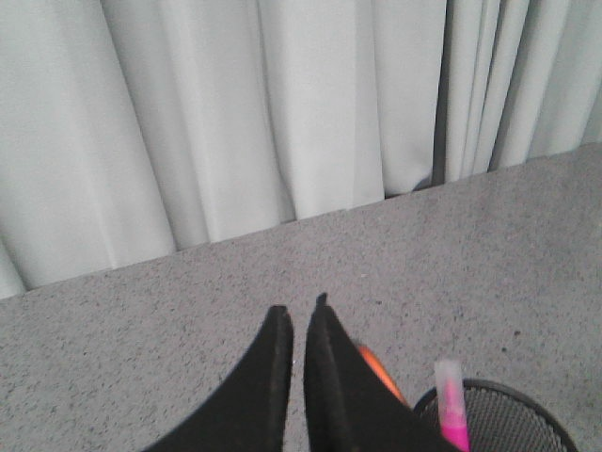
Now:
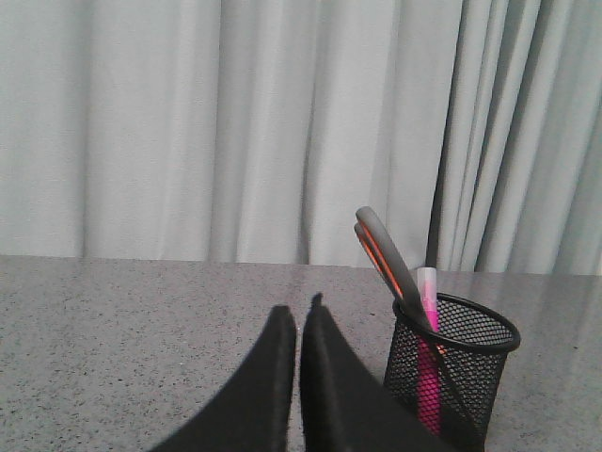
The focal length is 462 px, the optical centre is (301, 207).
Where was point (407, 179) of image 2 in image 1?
[402, 82]
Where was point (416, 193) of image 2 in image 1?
[414, 96]
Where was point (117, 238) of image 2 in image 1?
[57, 255]
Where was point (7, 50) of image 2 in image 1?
out of view
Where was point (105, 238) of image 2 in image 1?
[43, 258]
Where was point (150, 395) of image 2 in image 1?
out of view
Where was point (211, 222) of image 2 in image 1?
[165, 210]
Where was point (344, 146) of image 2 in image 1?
[313, 73]
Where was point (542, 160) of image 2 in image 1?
[575, 11]
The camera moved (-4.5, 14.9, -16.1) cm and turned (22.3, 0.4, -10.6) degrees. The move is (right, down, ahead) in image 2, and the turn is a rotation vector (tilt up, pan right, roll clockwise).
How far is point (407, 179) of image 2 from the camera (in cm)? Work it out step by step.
Match in image 1: (402, 82)
Lens distortion: small
Corrected for the turn = (402, 82) rotated by (-22.3, -0.4, 10.6) degrees = (401, 284)
Parallax in y = 284 - 179 = 105 px
Pixels from centre = 284 - 207 = 77 px
Depth = (focal length * move down - pixels from centre * move ahead) / parallax = (462 * 14.9 - 77 * (-16.1)) / 105 = (6883.8 - (-1239.7)) / 105 = 8123.5 / 105 = 77.4 cm
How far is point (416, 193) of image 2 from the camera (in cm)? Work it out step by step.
Match in image 1: (414, 96)
Lens distortion: small
Corrected for the turn = (414, 96) rotated by (-22.3, -0.4, 10.6) degrees = (411, 300)
Parallax in y = 300 - 193 = 107 px
Pixels from centre = 300 - 207 = 93 px
Depth = (focal length * move down - pixels from centre * move ahead) / parallax = (462 * 14.9 - 93 * (-16.1)) / 107 = (6883.8 - (-1497.3)) / 107 = 8381.1 / 107 = 78.3 cm
